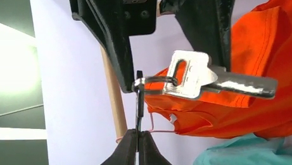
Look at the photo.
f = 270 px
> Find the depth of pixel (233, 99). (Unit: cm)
29.2 cm.
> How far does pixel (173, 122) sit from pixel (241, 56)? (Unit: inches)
10.6 in.
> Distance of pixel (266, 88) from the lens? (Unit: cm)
11.4 cm.
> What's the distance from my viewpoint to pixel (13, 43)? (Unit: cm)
108.2 cm.
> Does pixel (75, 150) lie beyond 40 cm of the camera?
Yes.
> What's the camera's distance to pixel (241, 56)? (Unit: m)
0.329 m.
